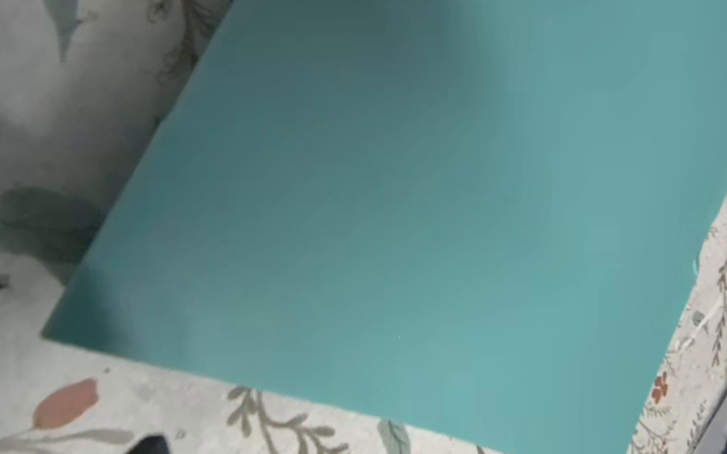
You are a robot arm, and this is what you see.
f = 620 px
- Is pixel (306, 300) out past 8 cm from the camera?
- yes
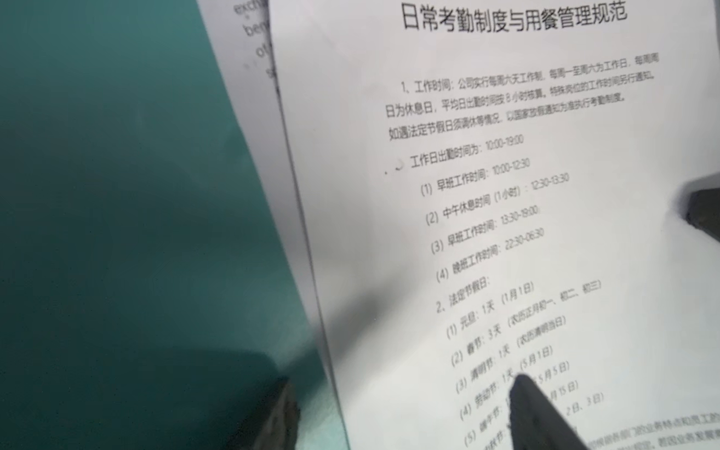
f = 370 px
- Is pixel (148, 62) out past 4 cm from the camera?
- yes
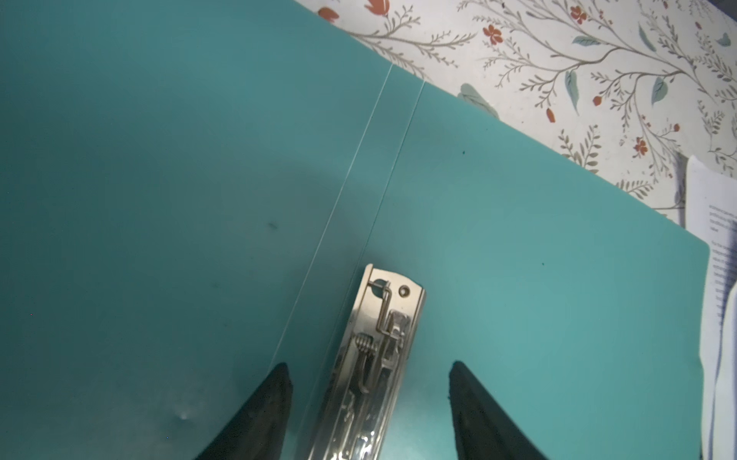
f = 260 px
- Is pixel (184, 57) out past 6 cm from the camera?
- yes
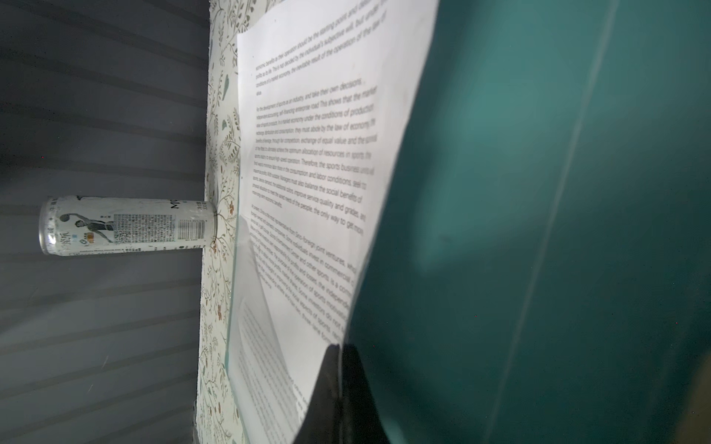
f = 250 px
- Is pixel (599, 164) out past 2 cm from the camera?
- yes
